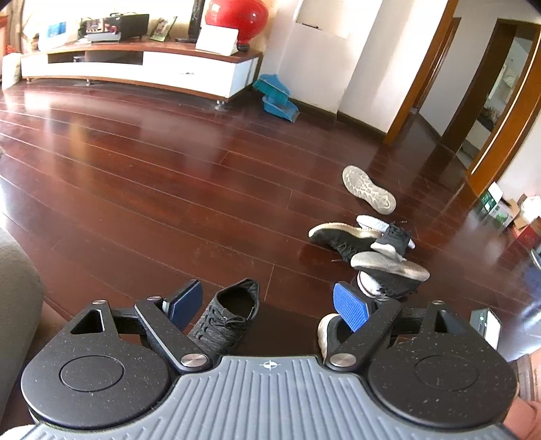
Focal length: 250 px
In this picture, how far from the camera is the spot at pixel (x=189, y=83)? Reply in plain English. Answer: The spot at pixel (x=189, y=83) sits about 1.21 meters away.
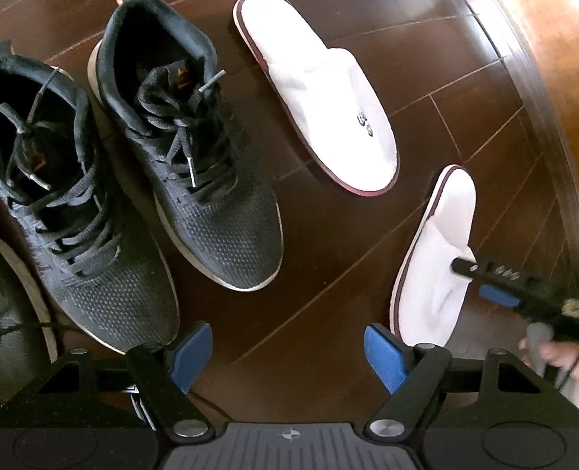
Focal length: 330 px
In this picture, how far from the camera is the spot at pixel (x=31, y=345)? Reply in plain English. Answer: The spot at pixel (x=31, y=345) sits about 0.21 meters away.
